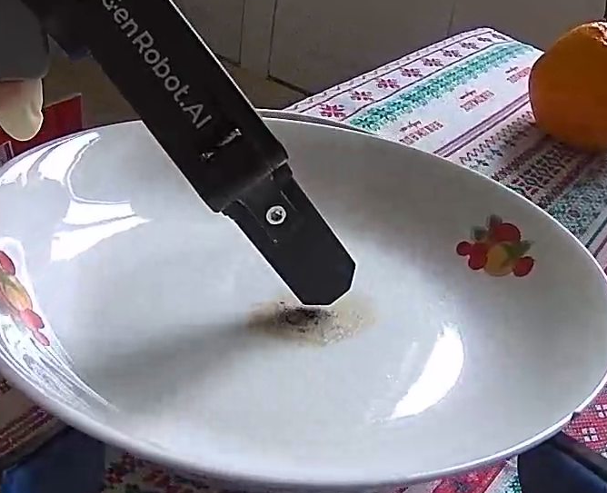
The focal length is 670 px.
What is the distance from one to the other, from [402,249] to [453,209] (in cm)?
2.2

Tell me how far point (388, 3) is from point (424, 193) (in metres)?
1.065

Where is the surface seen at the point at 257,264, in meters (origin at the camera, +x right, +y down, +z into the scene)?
(-0.013, 0.005, 0.190)

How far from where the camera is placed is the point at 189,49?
0.437 feet

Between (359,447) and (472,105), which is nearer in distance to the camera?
(359,447)

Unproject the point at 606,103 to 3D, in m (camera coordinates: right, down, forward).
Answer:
(0.182, -0.087, 0.373)

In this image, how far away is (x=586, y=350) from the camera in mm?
150

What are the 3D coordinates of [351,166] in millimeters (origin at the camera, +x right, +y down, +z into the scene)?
(16, -27, 230)

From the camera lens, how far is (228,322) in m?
0.172

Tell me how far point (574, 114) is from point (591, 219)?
0.076 meters

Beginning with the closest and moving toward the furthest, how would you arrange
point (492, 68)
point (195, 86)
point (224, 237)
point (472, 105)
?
point (195, 86) → point (224, 237) → point (472, 105) → point (492, 68)

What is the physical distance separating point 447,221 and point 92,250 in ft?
0.361

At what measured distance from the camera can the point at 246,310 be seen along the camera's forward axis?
176 millimetres

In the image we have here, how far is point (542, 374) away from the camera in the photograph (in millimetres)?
152

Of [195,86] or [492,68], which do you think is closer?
[195,86]

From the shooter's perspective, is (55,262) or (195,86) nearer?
(195,86)

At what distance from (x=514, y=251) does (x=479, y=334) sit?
0.033 meters

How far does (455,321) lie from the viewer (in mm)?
186

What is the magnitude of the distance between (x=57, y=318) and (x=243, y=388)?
5.0 centimetres

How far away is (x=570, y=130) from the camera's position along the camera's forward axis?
1.290 feet

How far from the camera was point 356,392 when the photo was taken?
157 mm

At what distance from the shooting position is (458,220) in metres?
0.213

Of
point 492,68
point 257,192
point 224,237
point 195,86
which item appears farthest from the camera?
point 492,68
